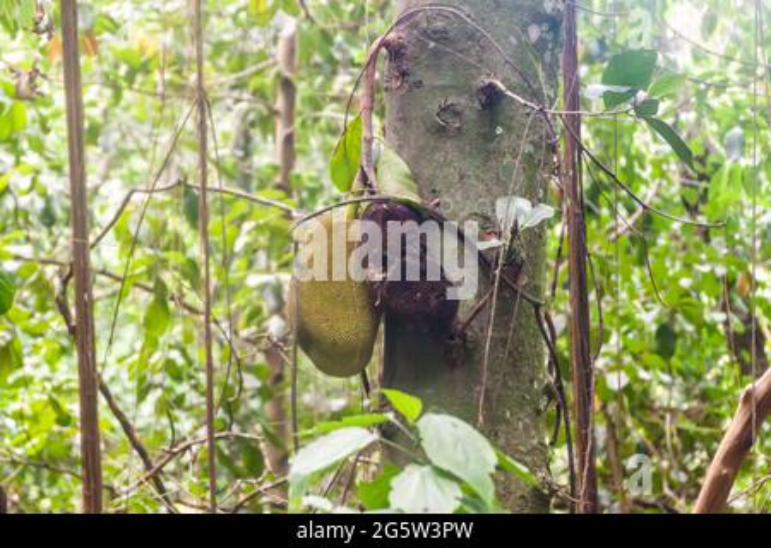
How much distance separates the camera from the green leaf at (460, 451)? 225.7 centimeters
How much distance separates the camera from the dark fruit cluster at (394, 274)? 289.8 centimeters
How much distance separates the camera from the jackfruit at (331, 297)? 306.4 centimeters
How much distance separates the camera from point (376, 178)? 302.1 centimeters
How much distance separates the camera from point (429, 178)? 309.1 centimeters
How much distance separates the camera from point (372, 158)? 305.6 centimeters
